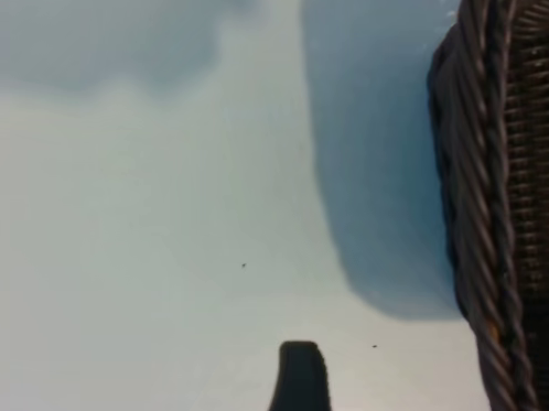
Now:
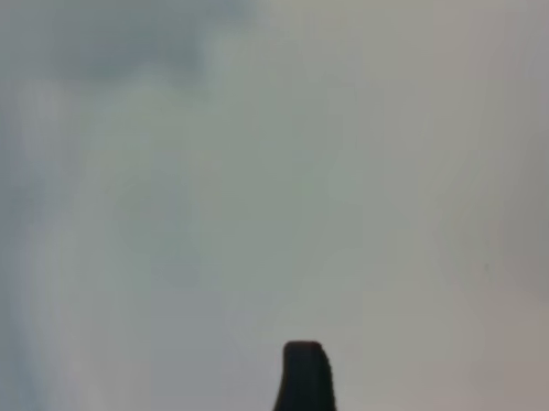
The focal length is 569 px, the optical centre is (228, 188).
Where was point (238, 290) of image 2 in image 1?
out of view
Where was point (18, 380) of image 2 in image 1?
out of view
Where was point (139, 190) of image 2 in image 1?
out of view
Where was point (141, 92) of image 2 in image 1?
out of view
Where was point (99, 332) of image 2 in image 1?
out of view
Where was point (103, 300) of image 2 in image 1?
out of view
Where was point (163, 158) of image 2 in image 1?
out of view
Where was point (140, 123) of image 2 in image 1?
out of view
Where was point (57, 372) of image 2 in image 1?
out of view
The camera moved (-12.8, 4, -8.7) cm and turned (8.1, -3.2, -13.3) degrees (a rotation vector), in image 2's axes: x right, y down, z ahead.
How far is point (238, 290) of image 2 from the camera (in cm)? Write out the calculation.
Same point in image 1: out of view, so can't triangulate
Depth ≈ 25.5 cm
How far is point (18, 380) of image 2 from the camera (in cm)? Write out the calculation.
Same point in image 1: out of view, so can't triangulate
Depth ≈ 24.2 cm
